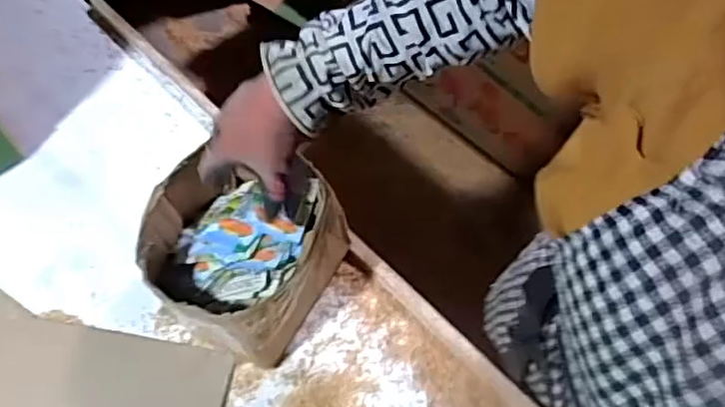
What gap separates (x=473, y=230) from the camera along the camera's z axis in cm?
139.4

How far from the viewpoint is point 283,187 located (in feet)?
1.788

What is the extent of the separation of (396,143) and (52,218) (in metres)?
0.828

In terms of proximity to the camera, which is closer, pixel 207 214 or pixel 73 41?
pixel 207 214

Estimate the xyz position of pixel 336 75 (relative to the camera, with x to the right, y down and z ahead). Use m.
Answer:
(-0.020, -0.096, 0.473)

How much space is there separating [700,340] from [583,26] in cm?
16.0

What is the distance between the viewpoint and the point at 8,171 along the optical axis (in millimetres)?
757

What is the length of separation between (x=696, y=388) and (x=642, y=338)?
31 mm

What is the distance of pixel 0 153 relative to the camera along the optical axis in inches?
29.45

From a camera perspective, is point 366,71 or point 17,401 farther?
point 17,401

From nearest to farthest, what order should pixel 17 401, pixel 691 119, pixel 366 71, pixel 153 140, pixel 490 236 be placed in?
pixel 691 119 < pixel 366 71 < pixel 17 401 < pixel 153 140 < pixel 490 236

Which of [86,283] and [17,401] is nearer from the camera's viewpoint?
[17,401]

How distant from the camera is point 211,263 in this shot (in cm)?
61.9

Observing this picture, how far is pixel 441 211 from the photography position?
1.399m

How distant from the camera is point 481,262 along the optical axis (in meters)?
1.342

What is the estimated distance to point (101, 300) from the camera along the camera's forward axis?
2.236 feet

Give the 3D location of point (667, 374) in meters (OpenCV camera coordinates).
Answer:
(0.139, 0.078, 0.288)

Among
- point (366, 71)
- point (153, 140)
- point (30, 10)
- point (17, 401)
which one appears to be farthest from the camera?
point (30, 10)

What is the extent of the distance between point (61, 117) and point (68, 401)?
0.370 metres

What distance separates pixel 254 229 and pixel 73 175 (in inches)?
11.40

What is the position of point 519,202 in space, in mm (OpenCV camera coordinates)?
(361, -3, 1446)

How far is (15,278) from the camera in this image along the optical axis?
69.2 centimetres

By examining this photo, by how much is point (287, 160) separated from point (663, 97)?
31.6 cm
